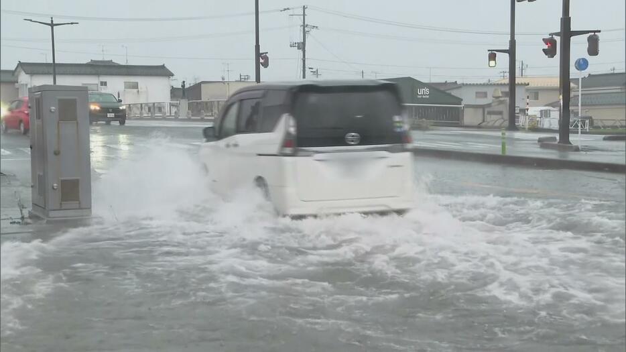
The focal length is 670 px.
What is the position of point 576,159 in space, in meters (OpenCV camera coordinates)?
(6.02, -0.38, 15.35)

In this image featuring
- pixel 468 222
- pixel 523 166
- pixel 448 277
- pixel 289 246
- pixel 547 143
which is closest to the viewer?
pixel 448 277

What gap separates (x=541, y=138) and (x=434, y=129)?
3.75 meters

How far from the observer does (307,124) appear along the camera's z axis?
686 cm

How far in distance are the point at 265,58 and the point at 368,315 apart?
4132 mm

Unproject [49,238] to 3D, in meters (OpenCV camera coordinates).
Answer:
(-2.47, 0.58, 6.29)

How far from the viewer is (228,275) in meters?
5.38

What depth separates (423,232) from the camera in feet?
22.4

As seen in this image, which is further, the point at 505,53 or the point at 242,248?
the point at 505,53

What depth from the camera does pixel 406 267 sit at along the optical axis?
570 cm

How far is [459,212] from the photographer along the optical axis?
323 inches

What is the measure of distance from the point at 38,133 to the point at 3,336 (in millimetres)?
3522

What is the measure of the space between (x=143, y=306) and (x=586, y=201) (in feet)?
22.2

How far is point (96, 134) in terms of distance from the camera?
557 inches

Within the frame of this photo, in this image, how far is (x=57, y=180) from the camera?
22.9ft

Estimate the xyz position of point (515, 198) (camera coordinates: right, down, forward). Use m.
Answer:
(2.85, 0.32, 9.45)

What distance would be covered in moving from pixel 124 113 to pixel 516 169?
801 centimetres

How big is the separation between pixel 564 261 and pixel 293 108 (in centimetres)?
297

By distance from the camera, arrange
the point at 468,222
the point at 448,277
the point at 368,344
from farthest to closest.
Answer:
1. the point at 468,222
2. the point at 448,277
3. the point at 368,344

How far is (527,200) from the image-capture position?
30.6 feet

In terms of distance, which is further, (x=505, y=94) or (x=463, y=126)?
(x=463, y=126)

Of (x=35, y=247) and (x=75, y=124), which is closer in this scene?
(x=35, y=247)

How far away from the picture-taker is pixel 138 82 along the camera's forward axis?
22.9 feet
